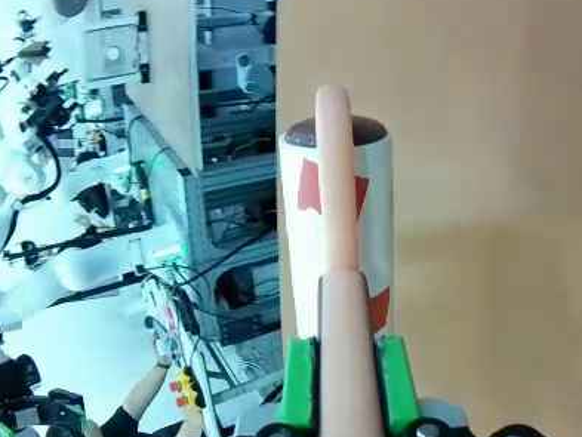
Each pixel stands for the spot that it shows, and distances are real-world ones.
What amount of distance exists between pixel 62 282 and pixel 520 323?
1504mm

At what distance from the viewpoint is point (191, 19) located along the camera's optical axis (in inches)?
48.84

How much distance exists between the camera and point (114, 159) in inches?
89.50

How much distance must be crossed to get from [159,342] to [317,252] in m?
2.352

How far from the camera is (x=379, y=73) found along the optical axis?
37.3 centimetres

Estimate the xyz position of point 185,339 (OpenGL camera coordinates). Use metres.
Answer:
(-0.367, -0.411, -1.798)

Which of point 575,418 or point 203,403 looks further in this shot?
point 203,403

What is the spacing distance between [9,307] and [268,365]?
1100 millimetres

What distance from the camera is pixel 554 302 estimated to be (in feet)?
0.876

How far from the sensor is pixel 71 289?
1545mm

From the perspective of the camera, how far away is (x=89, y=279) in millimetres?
1554

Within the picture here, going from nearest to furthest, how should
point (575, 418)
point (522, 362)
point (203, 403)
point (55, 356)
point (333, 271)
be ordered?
point (333, 271), point (575, 418), point (522, 362), point (203, 403), point (55, 356)

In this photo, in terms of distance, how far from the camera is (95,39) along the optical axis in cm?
165.8

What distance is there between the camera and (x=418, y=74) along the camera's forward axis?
33.7cm

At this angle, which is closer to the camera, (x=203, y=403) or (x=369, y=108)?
(x=369, y=108)

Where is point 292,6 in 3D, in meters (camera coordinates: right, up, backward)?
(-0.002, 0.196, -0.474)

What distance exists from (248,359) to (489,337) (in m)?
1.849

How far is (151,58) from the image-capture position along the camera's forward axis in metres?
1.684

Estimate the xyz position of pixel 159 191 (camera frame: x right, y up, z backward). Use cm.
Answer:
(-44.1, 9.1, -176.5)

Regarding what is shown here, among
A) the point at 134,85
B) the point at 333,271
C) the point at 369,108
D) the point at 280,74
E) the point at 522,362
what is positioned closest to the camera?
the point at 333,271

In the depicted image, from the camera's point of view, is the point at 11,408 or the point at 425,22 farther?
the point at 11,408

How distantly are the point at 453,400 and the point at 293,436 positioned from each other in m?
0.294
